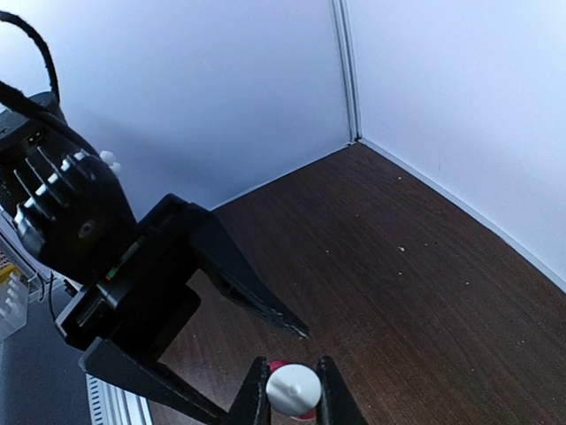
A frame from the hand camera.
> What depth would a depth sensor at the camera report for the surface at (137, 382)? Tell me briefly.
About 11 centimeters.
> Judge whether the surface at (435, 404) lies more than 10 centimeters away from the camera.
yes
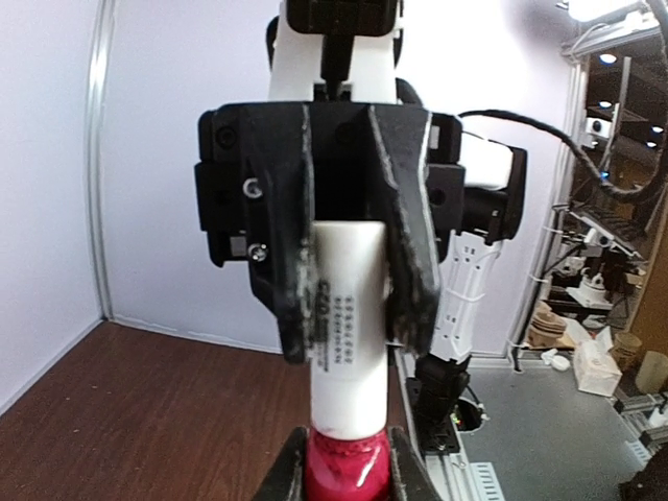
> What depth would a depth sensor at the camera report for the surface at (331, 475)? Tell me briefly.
About 6 centimeters.
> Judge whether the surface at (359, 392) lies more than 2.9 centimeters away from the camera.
yes
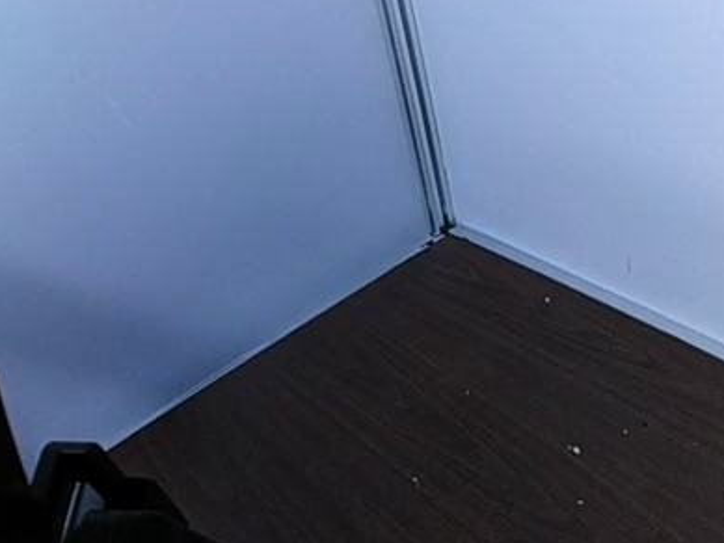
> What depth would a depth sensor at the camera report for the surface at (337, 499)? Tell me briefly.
About 53 centimeters.
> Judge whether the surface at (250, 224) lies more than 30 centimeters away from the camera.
yes
